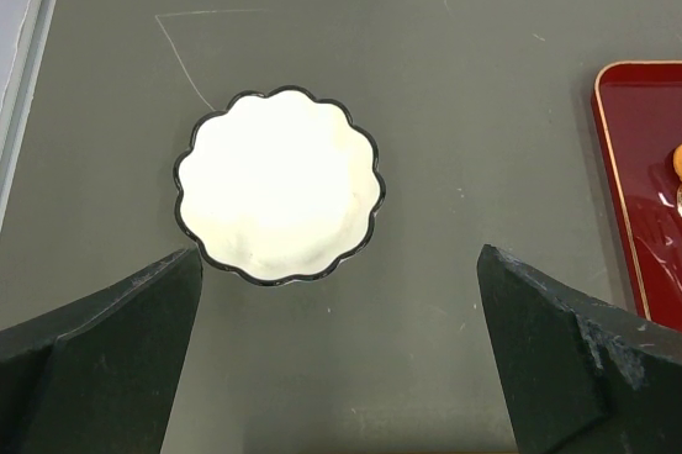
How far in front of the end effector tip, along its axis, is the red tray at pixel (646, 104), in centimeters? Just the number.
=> 23.9
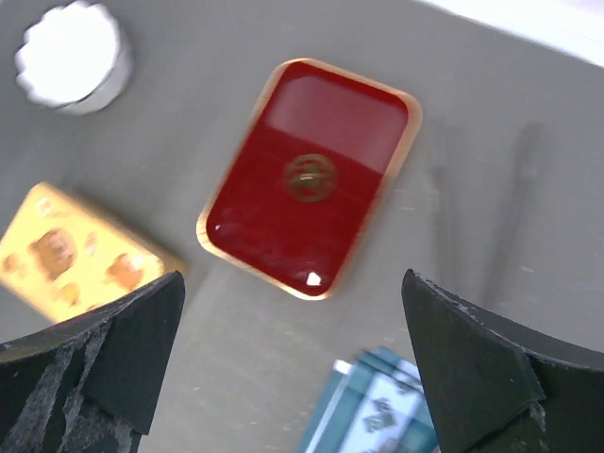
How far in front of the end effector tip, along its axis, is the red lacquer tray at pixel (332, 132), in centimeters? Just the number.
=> 27.2
